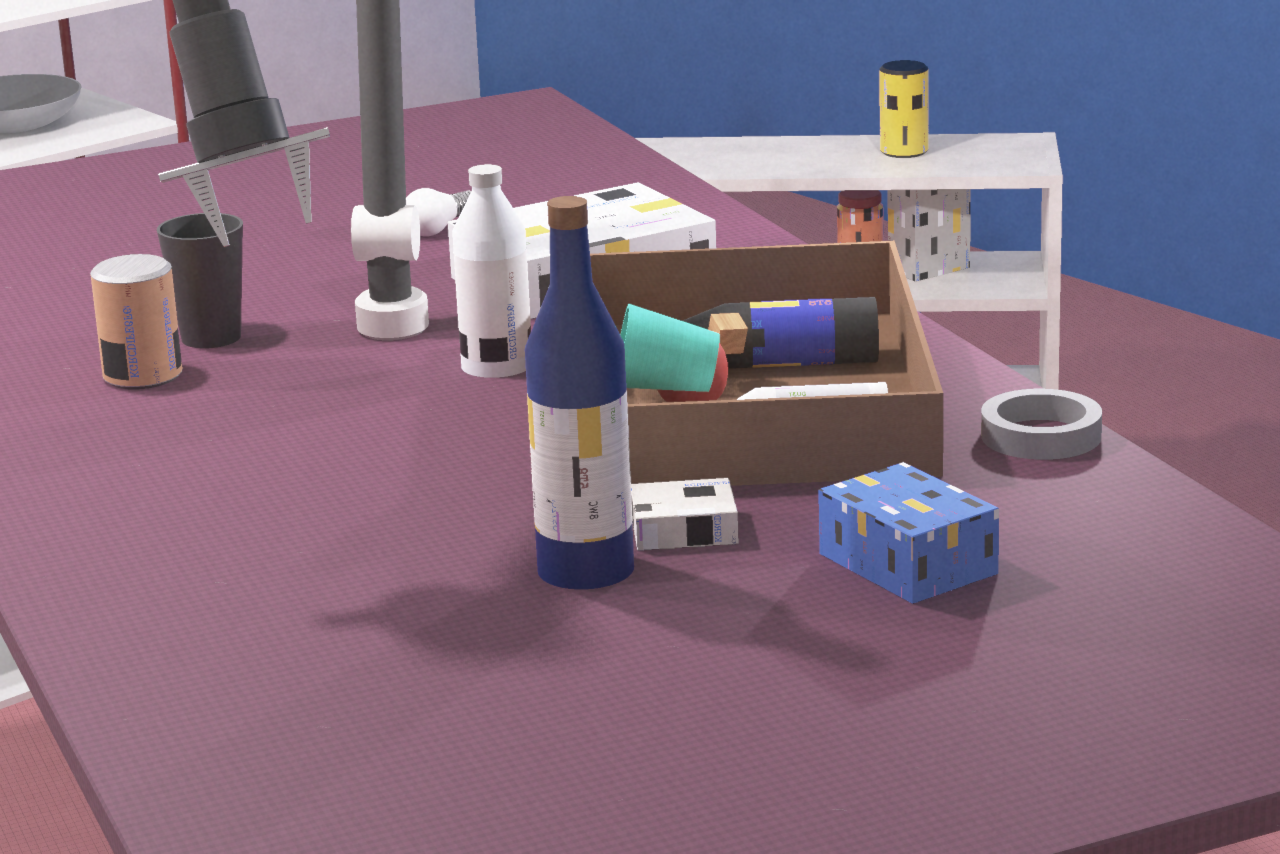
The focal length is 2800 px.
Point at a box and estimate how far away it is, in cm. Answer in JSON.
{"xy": [684, 514], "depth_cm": 221.7}
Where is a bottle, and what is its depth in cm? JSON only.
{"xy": [803, 332], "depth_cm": 254.7}
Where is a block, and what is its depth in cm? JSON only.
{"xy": [729, 331], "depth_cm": 250.8}
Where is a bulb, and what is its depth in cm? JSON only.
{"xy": [436, 208], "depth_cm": 296.4}
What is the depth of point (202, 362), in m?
2.661
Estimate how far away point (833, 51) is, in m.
5.833
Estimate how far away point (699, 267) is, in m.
2.683
